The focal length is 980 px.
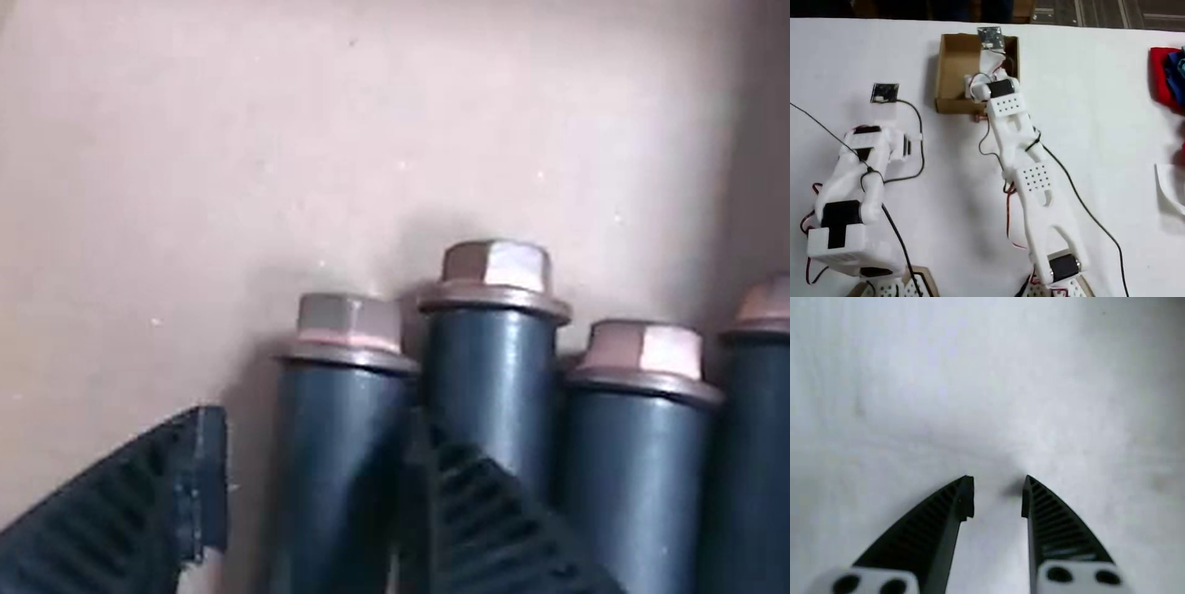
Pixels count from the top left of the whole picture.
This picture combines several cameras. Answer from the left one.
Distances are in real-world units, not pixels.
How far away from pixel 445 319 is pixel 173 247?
1.95 inches

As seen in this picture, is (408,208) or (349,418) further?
(408,208)

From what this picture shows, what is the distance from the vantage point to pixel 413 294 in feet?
0.54

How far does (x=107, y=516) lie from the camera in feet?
0.36

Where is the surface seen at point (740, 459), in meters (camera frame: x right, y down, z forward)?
(0.048, 0.023, 0.143)

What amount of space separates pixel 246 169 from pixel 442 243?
36 mm

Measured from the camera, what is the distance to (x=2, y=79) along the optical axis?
0.17m

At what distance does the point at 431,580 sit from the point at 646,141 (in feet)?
0.31

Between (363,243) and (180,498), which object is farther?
(363,243)

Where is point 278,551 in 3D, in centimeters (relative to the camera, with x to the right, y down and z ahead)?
(-1.7, 3.6, 13.8)

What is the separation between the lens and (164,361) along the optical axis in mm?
160

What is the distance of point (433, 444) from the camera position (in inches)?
5.11

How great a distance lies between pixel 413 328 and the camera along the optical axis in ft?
0.53

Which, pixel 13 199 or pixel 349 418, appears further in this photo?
pixel 13 199

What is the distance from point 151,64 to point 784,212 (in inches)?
4.34

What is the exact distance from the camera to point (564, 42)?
0.17 metres

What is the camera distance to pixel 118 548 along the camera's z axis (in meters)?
0.10
